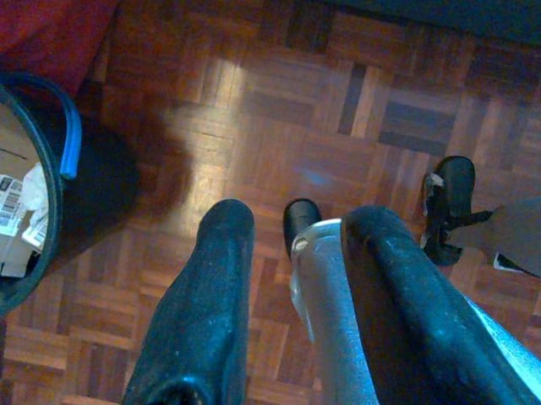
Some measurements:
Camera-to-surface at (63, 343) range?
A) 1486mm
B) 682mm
B
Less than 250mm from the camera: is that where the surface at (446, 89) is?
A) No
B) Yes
A
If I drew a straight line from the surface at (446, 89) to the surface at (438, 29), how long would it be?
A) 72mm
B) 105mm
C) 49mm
B
